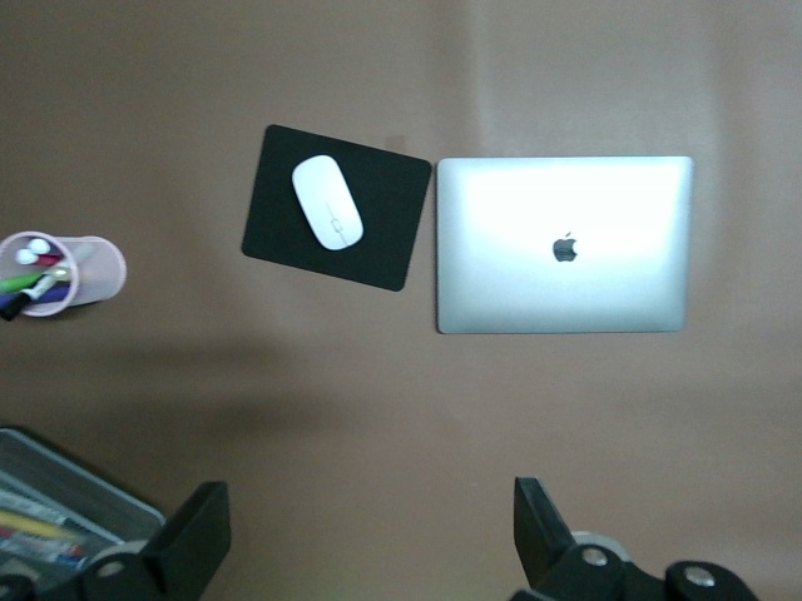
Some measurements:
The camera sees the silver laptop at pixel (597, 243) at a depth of 58.5 cm.
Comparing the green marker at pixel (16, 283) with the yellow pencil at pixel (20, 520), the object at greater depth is the yellow pencil.
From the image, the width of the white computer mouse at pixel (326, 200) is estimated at 5.9 cm.
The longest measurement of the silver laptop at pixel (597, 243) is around 30.2 cm.
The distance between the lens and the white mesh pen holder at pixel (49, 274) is 51.7 cm.
